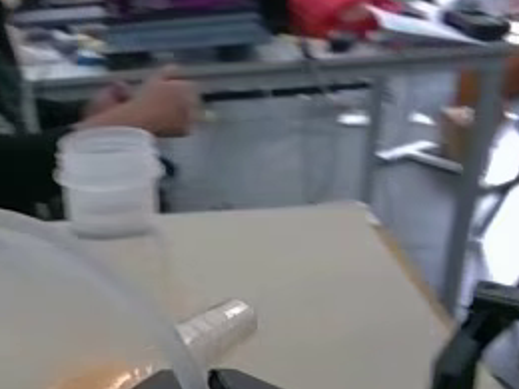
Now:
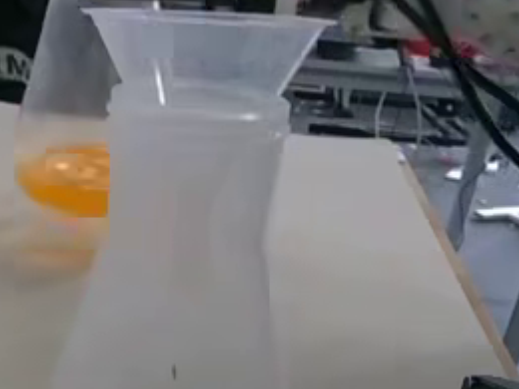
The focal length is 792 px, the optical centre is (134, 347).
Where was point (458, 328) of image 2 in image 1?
out of view
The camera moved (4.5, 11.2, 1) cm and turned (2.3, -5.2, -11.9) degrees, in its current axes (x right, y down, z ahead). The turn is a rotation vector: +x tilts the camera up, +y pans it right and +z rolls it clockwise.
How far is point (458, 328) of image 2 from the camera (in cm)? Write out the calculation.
In image 1: out of view, so can't triangulate
Depth by eye ≈ 40.3 cm
